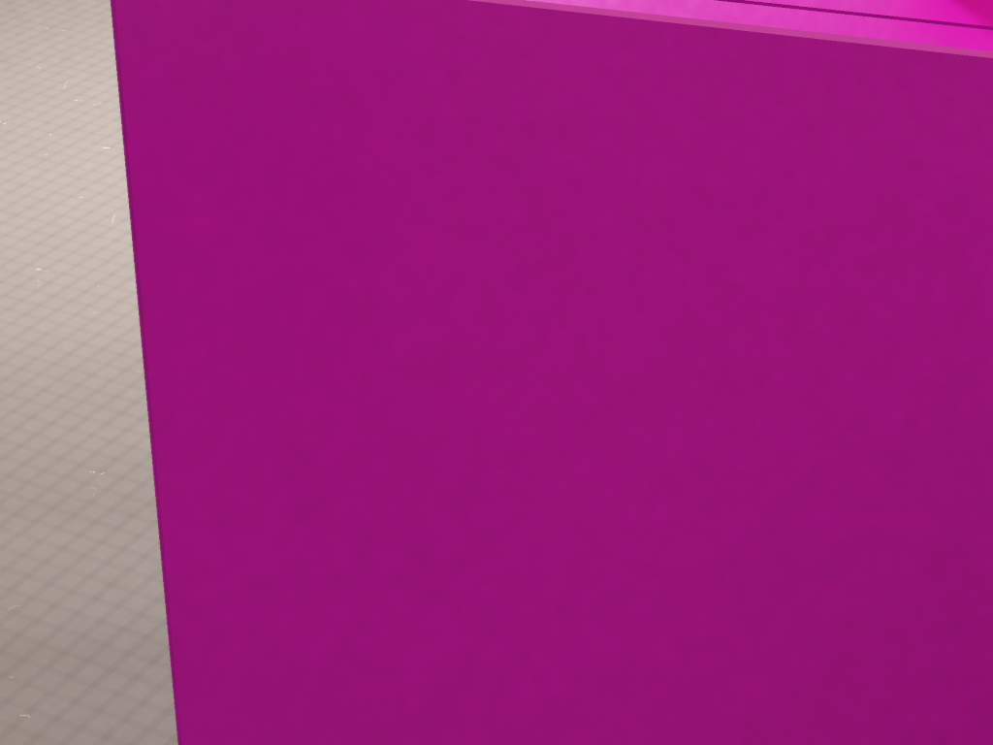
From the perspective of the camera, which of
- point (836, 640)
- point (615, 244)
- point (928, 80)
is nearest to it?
point (928, 80)

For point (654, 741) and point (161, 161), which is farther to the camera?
point (654, 741)

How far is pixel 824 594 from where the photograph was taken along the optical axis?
47.5 centimetres

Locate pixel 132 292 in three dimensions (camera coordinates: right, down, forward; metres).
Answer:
(-0.242, -0.053, 1.393)

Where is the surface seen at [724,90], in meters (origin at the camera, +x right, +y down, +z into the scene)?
(0.046, -0.057, 0.425)

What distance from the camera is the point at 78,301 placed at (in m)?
1.382

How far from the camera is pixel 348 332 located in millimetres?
481

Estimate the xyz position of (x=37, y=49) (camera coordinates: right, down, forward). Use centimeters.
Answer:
(-39.1, -27.5, 178.4)

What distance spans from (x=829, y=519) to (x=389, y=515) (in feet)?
0.349

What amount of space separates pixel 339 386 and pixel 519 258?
0.059 metres

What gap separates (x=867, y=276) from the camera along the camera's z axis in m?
0.435

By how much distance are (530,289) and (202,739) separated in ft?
0.570

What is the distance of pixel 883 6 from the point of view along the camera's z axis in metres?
0.428

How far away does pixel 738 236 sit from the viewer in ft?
1.442

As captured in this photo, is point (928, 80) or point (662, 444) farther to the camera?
point (662, 444)

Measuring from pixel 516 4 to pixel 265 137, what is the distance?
6.9 cm

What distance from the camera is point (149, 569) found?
1113 millimetres

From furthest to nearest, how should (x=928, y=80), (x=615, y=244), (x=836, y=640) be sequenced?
(x=836, y=640)
(x=615, y=244)
(x=928, y=80)

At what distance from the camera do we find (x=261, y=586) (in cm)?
52.6

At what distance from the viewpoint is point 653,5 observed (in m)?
0.428

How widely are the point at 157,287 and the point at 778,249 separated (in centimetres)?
14.9

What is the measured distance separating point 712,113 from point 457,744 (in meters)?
0.187
